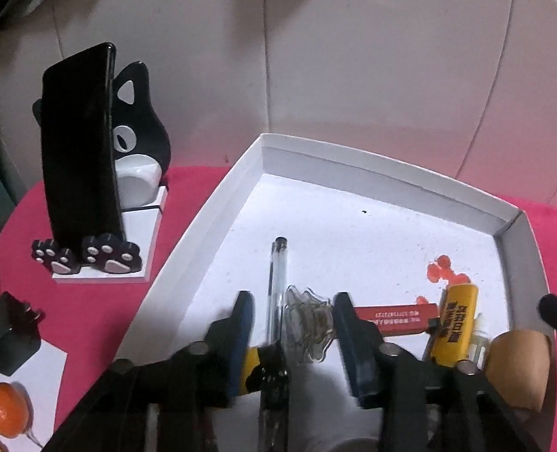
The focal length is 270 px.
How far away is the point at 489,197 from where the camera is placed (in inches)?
6.81

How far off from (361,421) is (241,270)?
123 mm

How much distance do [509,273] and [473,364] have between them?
172 mm

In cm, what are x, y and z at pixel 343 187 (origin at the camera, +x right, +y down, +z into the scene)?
(5.5, -3.3, 22.3)

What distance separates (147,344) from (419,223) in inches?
8.55

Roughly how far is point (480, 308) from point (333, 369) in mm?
123

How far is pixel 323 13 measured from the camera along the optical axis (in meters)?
0.14

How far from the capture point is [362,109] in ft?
0.64

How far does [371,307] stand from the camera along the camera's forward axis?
0.477 ft

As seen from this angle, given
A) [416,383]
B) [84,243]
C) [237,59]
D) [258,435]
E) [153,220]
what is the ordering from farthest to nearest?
[153,220]
[237,59]
[84,243]
[258,435]
[416,383]

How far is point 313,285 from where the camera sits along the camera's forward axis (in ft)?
0.56

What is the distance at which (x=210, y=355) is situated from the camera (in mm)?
75

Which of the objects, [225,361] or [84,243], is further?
[84,243]

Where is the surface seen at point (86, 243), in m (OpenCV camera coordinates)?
(-0.124, 0.010, 0.138)

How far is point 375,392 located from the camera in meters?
0.06

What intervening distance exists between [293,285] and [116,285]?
0.13 meters

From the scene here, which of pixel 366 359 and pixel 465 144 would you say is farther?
pixel 465 144

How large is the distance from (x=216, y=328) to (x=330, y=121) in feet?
0.60

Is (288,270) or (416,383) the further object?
(288,270)

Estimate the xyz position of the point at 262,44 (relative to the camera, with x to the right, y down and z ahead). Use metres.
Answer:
(-0.013, -0.133, 0.161)

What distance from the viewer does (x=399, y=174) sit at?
198mm

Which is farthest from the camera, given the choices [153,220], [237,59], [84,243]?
[153,220]

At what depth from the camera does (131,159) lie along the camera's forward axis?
0.608ft
